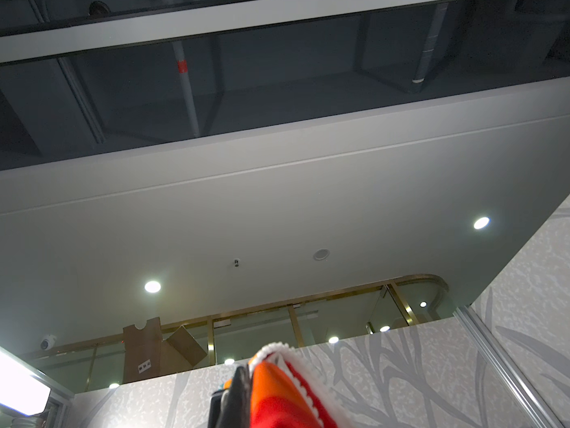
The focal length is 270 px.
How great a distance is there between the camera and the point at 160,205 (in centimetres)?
160.1

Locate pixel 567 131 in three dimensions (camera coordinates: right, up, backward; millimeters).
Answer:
(1871, 516, -2139)

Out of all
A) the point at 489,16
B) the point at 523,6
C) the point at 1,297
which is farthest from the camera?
the point at 489,16

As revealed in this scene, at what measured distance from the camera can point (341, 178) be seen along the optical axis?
186.5 cm

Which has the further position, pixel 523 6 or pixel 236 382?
pixel 523 6

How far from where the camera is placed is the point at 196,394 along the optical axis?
0.622m

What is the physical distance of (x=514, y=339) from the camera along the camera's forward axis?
68.1cm

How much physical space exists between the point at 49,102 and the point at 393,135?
201.3 cm

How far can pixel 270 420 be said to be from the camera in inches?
2.57

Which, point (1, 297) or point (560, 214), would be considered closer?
point (560, 214)

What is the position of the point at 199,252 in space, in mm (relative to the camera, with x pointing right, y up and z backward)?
(-639, -266, -1950)

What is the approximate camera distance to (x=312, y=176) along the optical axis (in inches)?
70.32

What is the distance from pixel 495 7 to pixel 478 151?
3.602ft

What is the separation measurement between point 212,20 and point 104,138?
109.8cm

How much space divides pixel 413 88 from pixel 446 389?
74.65 inches

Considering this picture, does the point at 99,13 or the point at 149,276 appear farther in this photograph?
the point at 149,276

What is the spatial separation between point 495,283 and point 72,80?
6.664ft

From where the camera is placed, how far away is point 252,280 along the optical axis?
233.0 cm

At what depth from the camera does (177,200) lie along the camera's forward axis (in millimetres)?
1619

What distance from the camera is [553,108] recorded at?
198.2cm

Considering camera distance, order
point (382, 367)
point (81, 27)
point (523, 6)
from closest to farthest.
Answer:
point (382, 367) < point (81, 27) < point (523, 6)

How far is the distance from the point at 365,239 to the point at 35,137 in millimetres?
2410

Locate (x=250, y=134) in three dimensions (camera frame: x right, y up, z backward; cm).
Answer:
(-20.2, 40.5, -151.4)
